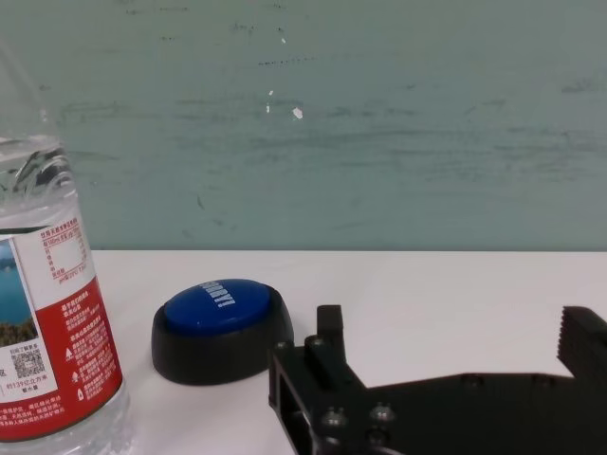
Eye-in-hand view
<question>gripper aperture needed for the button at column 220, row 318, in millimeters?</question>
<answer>83</answer>
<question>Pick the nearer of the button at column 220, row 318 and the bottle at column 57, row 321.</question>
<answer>bottle</answer>
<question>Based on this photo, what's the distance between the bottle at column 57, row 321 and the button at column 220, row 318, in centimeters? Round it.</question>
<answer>11</answer>
